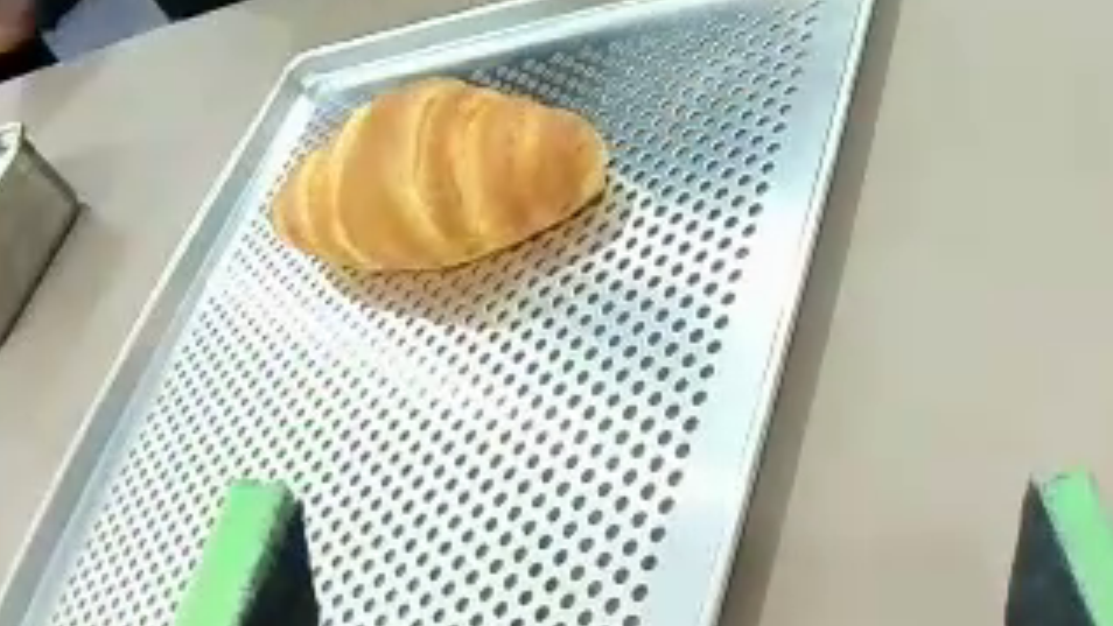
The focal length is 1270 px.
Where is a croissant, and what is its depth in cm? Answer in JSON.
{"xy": [435, 176], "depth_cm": 40.6}
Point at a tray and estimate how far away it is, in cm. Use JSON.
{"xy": [586, 508], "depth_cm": 33.2}
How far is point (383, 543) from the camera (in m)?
0.360
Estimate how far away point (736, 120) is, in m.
0.407
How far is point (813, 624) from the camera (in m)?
0.276
